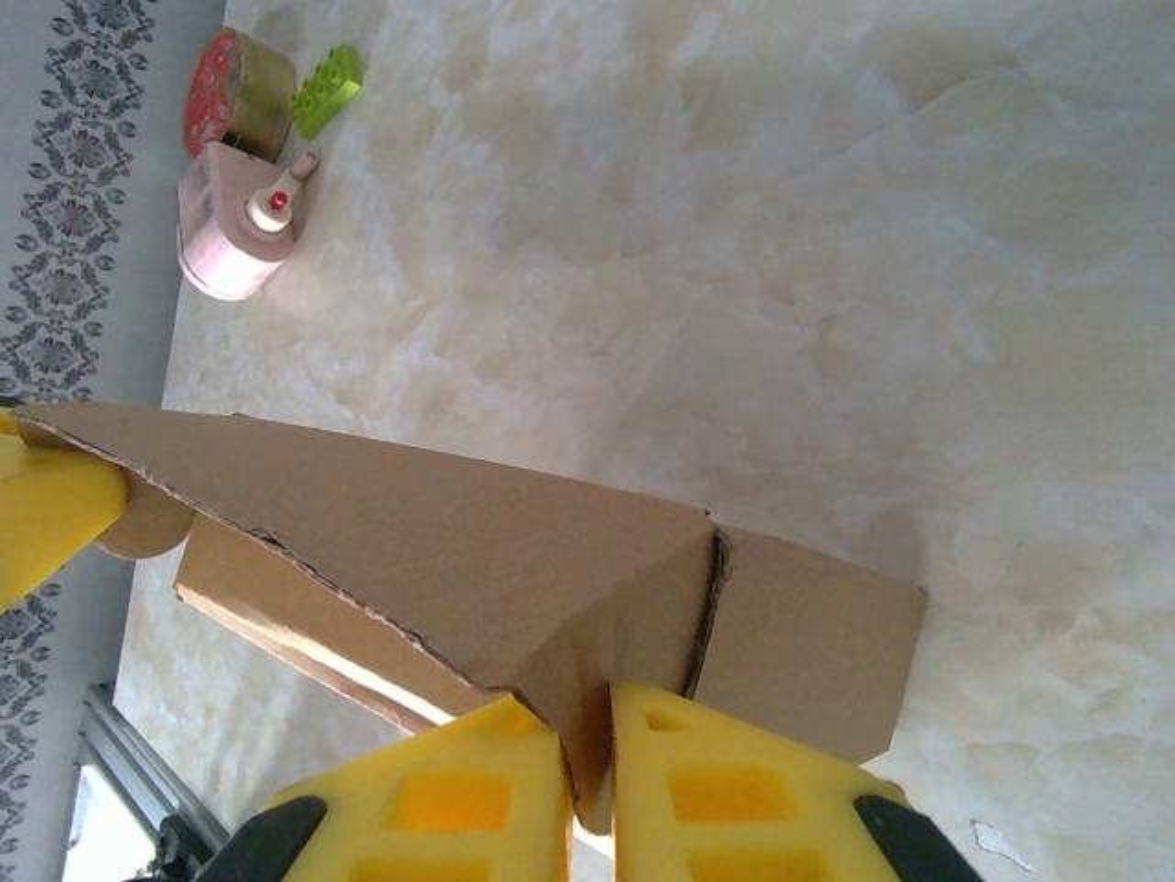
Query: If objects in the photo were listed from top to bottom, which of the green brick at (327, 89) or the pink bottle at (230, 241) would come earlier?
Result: the green brick
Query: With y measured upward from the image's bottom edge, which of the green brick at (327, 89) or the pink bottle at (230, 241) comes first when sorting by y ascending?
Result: the pink bottle
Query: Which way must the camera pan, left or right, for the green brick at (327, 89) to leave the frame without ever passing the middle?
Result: right
